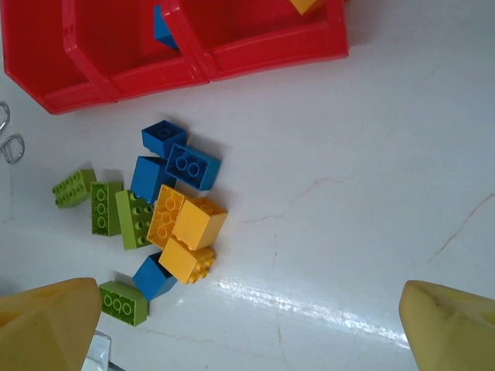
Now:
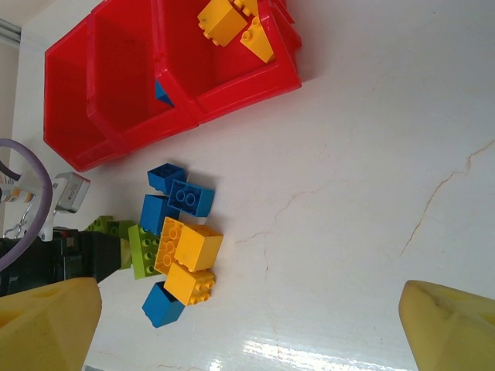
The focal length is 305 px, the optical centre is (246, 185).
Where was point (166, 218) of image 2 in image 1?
[163, 186]
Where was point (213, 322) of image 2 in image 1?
[209, 299]
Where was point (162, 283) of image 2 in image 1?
[157, 256]
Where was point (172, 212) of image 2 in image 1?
[169, 179]
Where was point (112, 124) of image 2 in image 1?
[98, 65]
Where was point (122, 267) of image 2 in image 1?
[109, 234]
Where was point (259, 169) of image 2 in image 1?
[277, 145]
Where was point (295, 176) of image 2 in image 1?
[319, 160]
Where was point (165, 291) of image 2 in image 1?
[160, 265]
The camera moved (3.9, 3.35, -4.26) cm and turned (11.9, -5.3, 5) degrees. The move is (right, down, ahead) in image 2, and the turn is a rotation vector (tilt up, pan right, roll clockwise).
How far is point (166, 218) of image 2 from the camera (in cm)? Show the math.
Same point in image 1: (163, 186)
Lens distortion: small
Corrected for the turn = (163, 186) rotated by (-11.9, 5.3, -5) degrees = (194, 256)
Shift in y = 256 - 218 = 38 px
Pixels from centre = 256 - 185 = 71 px
Depth = (focal length * move down - pixels from centre * move ahead) / shift = (305 * 3.35 - 71 * (-4.26)) / 38 = (1021.75 - (-302.46)) / 38 = 1324.21 / 38 = 34.8 cm
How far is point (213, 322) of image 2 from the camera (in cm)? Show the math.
Same point in image 1: (209, 299)
Lens distortion: small
Corrected for the turn = (209, 299) rotated by (-11.9, 5.3, -5) degrees = (249, 379)
Shift in y = 379 - 322 = 57 px
Pixels from centre = 379 - 185 = 194 px
Depth = (focal length * move down - pixels from centre * move ahead) / shift = (305 * 3.35 - 194 * (-4.26)) / 57 = (1021.75 - (-826.44)) / 57 = 1848.19 / 57 = 32.4 cm
